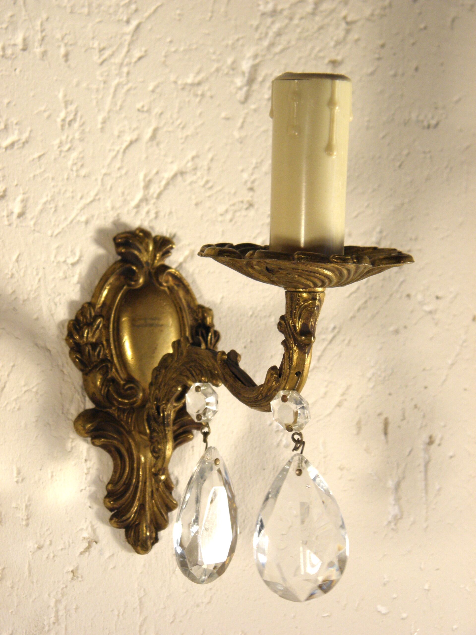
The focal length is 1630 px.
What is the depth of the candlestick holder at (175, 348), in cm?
55.7
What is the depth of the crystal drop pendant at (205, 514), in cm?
57.9
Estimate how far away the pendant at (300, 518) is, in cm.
54.0
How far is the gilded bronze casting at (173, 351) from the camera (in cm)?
55.7
